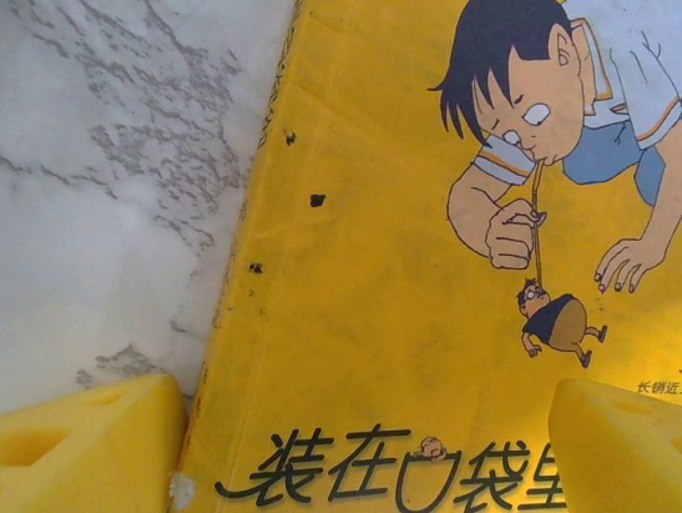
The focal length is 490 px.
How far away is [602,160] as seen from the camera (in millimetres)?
103

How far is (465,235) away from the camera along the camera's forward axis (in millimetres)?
95

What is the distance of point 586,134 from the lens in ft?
0.329

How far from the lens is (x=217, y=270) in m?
0.093

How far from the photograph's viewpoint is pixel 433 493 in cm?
10.1

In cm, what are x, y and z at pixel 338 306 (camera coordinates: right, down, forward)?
(0.0, 0.9, 8.8)

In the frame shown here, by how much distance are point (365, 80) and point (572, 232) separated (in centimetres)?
5.6

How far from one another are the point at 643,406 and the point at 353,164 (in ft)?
0.205

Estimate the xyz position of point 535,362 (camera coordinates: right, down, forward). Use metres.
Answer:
(0.043, 0.023, 0.105)

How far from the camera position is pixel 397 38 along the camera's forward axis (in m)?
0.086

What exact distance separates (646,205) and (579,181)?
0.021 m

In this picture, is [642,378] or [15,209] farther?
[642,378]

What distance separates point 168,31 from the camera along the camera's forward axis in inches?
3.33

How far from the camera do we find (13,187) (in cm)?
8.1

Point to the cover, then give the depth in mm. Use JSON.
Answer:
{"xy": [400, 327], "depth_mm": 93}

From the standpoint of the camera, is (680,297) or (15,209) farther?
(680,297)
